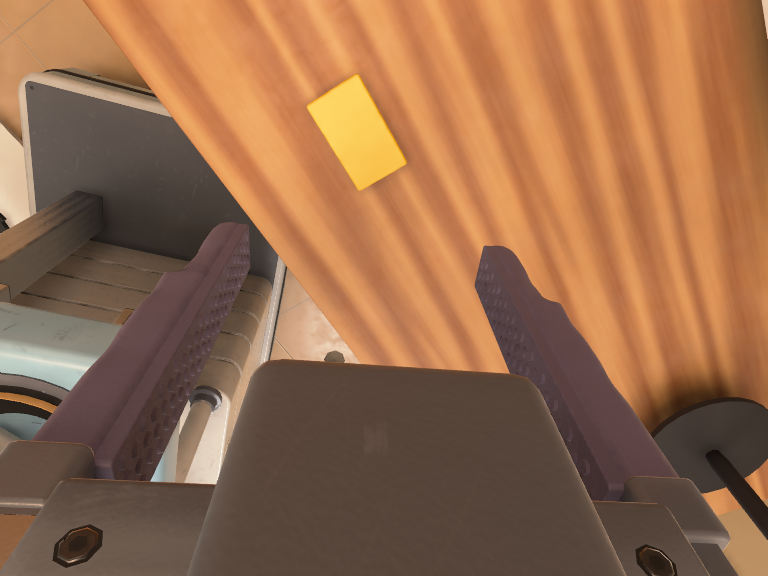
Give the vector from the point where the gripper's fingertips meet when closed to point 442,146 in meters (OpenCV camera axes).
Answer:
(0.067, -0.135, 0.320)

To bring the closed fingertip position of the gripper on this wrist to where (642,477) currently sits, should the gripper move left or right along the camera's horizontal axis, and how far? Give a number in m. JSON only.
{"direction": "right", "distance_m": 0.050}

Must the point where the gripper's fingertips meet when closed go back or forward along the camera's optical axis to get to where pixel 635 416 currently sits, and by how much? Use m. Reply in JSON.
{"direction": "back", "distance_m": 0.072}

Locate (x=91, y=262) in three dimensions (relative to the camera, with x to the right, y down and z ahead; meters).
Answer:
(-0.606, -0.053, 0.981)

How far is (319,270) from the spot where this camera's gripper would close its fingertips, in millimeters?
392

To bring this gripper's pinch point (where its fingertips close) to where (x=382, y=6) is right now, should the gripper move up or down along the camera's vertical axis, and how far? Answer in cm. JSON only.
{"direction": "up", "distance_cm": 24.2}

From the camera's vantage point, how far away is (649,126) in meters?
0.48

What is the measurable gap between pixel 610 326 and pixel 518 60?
347mm

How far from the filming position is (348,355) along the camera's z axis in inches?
59.31

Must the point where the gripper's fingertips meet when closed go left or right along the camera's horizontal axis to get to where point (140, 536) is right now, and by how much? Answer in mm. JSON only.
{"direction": "left", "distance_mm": 21}

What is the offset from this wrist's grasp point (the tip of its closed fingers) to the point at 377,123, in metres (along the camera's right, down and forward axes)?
(0.000, -0.152, 0.302)

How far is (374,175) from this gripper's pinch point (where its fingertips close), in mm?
344

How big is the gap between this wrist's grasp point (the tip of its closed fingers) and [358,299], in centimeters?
40.7

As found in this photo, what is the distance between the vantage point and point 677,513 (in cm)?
7.5

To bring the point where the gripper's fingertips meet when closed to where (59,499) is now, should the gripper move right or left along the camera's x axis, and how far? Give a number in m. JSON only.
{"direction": "left", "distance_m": 0.033}

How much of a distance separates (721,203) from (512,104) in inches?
10.63

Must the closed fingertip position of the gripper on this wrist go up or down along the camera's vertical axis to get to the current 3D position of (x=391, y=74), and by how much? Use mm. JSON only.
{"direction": "up", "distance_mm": 193}

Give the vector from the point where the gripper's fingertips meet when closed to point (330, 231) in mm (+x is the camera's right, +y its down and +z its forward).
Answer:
(-54, -52, 362)

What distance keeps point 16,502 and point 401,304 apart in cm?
52.0

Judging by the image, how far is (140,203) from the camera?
101.9 centimetres
